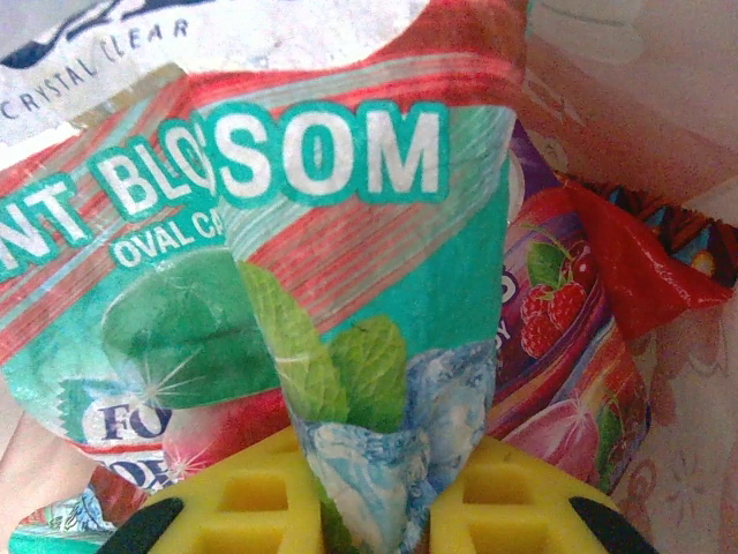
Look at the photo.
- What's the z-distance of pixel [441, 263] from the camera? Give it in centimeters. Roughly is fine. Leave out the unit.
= 6
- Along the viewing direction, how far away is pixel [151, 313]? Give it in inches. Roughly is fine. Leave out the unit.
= 3
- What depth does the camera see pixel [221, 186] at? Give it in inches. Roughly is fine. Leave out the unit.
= 2
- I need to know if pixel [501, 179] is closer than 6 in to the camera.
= yes
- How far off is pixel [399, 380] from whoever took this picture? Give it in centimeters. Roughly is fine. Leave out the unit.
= 6
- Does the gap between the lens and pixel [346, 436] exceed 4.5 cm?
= yes
